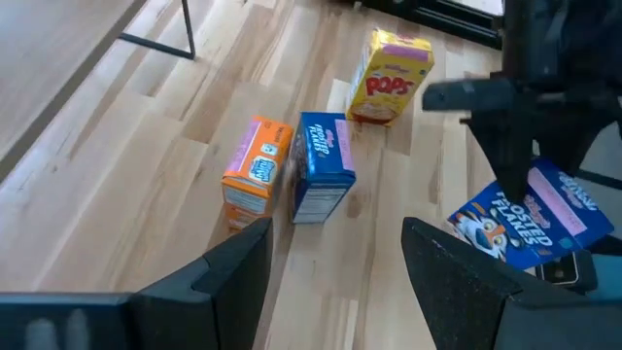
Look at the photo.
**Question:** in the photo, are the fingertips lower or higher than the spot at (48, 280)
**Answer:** higher

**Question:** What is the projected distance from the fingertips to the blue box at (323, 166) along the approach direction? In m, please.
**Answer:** roughly 0.161 m

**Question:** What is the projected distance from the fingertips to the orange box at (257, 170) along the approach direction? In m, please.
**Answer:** roughly 0.144 m

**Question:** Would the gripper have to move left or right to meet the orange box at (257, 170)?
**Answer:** left

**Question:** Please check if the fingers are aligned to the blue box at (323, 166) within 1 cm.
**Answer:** no

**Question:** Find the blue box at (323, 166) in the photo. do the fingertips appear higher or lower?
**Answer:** lower

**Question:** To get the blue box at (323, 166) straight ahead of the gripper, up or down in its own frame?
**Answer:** down

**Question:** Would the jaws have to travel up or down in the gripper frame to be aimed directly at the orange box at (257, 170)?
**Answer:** down

